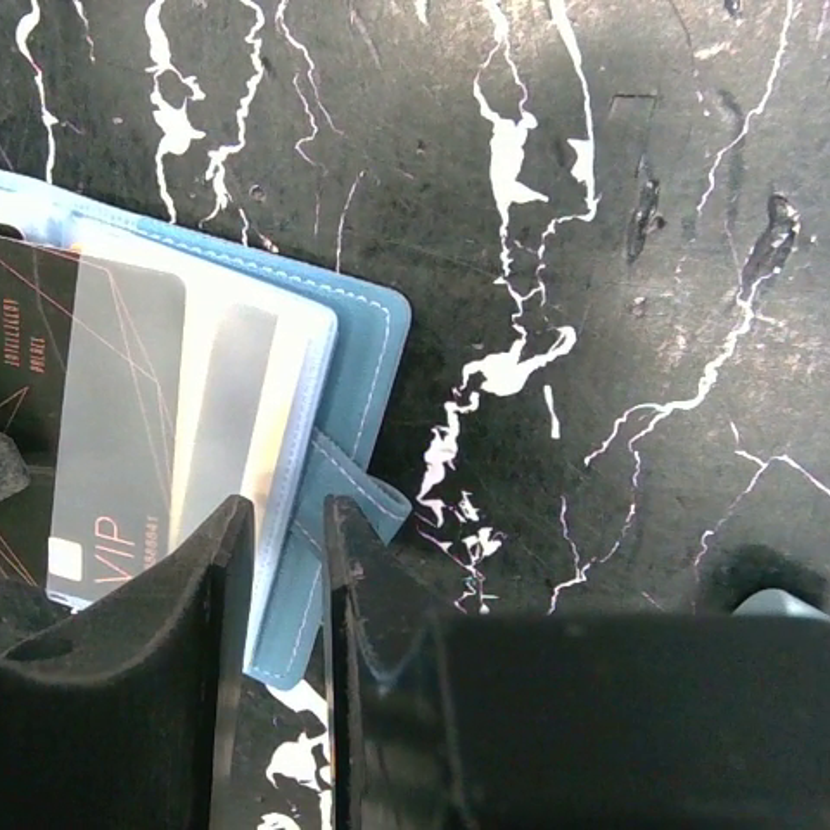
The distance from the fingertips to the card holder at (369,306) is 44 mm.
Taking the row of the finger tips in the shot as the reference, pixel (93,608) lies below it.
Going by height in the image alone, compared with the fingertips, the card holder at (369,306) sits higher.
